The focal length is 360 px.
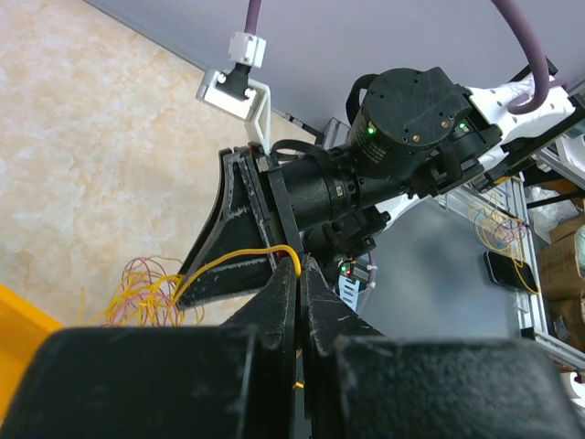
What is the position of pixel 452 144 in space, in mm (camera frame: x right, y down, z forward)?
(127, -62, 290)

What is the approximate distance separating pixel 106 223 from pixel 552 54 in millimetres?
698

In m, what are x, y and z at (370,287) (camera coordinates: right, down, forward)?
(0.121, 0.112, 0.591)

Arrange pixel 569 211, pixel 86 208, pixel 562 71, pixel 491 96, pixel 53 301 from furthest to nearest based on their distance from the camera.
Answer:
pixel 569 211, pixel 562 71, pixel 86 208, pixel 53 301, pixel 491 96

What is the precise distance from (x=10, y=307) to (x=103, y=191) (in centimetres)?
19.8

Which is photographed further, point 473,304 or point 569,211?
point 569,211

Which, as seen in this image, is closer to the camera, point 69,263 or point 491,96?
point 491,96

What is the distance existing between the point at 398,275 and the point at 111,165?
493 mm

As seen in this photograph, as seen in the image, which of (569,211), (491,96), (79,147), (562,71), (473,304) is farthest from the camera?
(569,211)

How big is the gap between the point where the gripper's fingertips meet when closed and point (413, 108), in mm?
129

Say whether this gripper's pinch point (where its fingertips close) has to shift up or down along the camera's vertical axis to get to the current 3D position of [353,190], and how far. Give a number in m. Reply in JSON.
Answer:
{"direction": "up", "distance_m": 0.041}

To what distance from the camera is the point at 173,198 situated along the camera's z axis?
51.3cm

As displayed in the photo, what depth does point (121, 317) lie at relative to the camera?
1.351 ft

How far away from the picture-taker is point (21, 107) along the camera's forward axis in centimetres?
47.3

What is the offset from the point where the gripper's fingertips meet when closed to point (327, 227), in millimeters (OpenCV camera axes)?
(40, -9, 334)

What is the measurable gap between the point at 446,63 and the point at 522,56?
0.368 ft

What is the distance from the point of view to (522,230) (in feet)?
2.891

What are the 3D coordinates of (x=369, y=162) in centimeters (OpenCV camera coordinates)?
(4.9, -3.9, 24.1)

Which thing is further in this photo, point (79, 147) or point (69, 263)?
point (79, 147)

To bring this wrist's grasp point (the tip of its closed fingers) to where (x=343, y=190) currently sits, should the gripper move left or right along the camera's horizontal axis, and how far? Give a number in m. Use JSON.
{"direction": "right", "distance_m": 0.033}

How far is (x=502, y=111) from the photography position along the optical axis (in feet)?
1.073

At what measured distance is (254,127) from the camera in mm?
244

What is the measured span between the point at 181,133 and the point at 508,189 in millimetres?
846

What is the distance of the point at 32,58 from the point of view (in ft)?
1.680

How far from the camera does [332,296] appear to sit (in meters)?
0.100

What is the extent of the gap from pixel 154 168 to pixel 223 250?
1.064 ft

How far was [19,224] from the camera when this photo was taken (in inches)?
16.13
